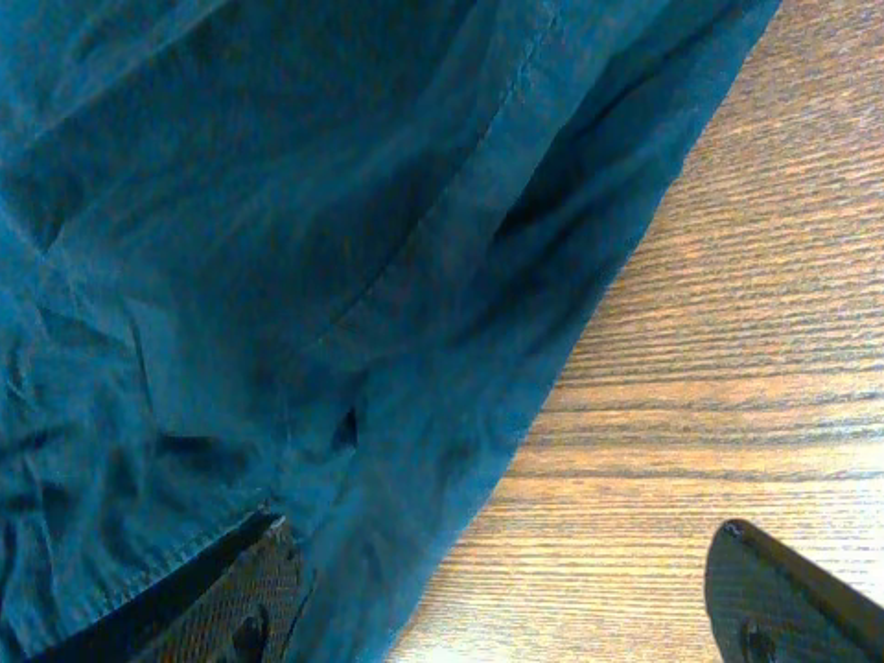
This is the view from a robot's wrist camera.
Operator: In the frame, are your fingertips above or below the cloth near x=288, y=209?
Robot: Below.
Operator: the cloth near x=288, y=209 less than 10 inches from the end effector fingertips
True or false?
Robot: True.
